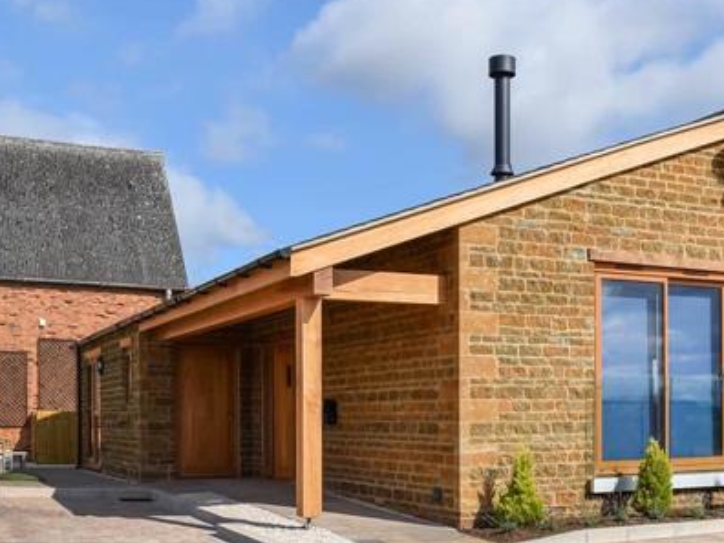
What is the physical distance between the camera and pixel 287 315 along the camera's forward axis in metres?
17.2

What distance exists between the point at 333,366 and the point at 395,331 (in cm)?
192

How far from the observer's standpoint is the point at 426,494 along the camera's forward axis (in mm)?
12678

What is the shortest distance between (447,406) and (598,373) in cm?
196

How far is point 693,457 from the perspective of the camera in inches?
538

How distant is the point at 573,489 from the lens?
41.8ft

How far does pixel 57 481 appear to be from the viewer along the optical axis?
65.4ft

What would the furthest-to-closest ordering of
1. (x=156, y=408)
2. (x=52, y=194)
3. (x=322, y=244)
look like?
1. (x=52, y=194)
2. (x=156, y=408)
3. (x=322, y=244)

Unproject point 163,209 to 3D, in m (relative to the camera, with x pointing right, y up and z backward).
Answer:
(-5.73, 1.80, -33.61)

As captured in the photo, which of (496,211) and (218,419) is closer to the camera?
(496,211)

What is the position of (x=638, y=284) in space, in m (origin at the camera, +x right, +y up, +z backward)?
(3.27, -0.15, -13.49)

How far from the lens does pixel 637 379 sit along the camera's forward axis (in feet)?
43.8

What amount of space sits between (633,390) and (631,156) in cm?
274

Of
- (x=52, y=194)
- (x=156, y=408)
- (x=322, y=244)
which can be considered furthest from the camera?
(x=52, y=194)

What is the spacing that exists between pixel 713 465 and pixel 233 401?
8359 mm

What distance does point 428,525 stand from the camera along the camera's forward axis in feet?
40.3

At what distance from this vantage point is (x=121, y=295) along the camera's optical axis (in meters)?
30.9

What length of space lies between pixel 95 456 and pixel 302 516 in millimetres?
12732

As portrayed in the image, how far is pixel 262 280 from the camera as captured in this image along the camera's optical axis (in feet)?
40.7

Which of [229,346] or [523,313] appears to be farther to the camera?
[229,346]

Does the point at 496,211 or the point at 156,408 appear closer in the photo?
the point at 496,211

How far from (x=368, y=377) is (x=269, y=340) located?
4.56 metres

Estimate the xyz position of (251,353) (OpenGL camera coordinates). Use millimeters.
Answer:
(-1826, -1362, -19164)
